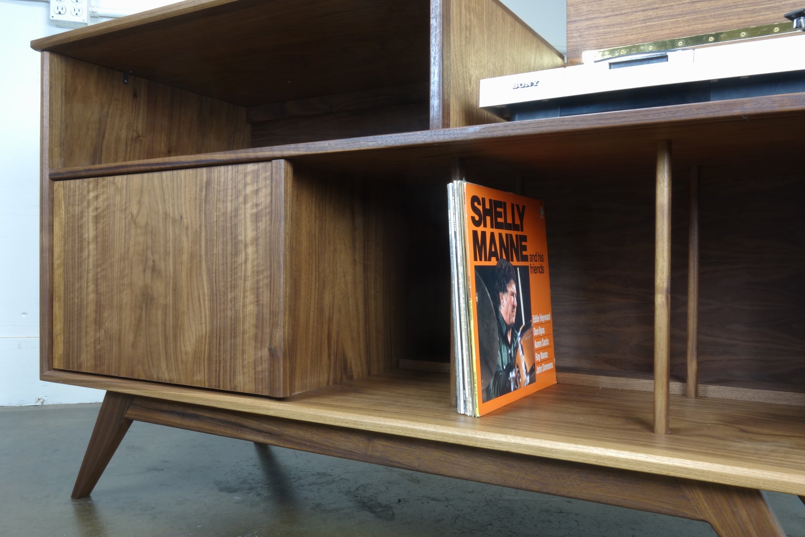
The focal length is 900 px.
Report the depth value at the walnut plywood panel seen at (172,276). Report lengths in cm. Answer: 140.6 centimetres.
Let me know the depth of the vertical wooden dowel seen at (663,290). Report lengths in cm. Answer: 109.3 centimetres.
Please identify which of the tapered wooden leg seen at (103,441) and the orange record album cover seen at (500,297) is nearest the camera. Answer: The orange record album cover.
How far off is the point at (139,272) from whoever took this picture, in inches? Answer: 56.8 inches.
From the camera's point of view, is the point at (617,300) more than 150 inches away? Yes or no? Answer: No.
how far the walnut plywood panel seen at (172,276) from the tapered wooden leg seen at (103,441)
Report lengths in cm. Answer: 40.7 centimetres.
